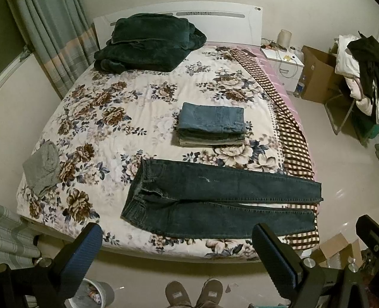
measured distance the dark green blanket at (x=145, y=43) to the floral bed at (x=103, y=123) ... 0.76 m.
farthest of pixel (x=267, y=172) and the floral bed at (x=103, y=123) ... The floral bed at (x=103, y=123).
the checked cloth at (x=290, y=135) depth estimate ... 0.87 m.
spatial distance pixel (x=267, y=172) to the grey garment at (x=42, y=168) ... 1.17 m.
